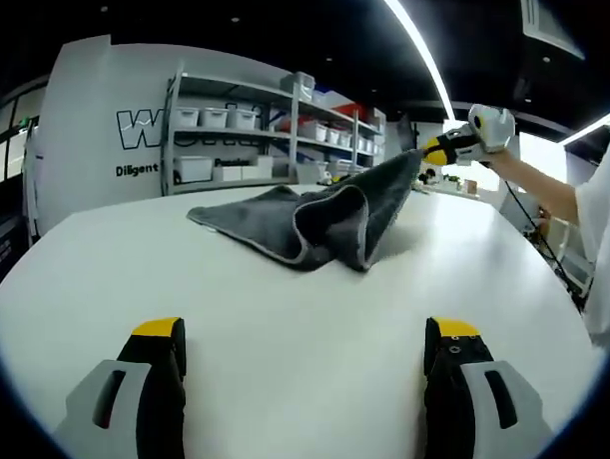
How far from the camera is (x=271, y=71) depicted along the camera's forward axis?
2.70m

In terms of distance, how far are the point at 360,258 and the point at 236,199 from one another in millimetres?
573

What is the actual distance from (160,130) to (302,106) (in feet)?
6.52

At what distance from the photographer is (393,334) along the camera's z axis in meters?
0.13

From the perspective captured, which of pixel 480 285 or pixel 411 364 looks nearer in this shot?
pixel 411 364

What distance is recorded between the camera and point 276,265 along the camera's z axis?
0.23 m

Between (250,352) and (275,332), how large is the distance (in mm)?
25

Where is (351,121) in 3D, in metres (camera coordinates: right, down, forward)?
(0.844, -1.932, 3.397)

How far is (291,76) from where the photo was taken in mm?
2461

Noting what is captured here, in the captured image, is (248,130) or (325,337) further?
(248,130)

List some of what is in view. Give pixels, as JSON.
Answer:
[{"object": "white wall panel", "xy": [110, 99]}, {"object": "shelving", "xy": [270, 129]}]

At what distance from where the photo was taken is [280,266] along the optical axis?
0.23 meters

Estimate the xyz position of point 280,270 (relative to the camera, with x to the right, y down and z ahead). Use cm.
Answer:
(-2.7, 4.4, 22.4)

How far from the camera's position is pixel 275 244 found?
0.868 ft

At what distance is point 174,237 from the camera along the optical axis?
0.30 metres

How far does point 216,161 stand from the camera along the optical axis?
97.78 inches

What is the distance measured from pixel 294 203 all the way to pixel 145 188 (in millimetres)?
2246

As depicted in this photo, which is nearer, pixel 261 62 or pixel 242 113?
pixel 242 113
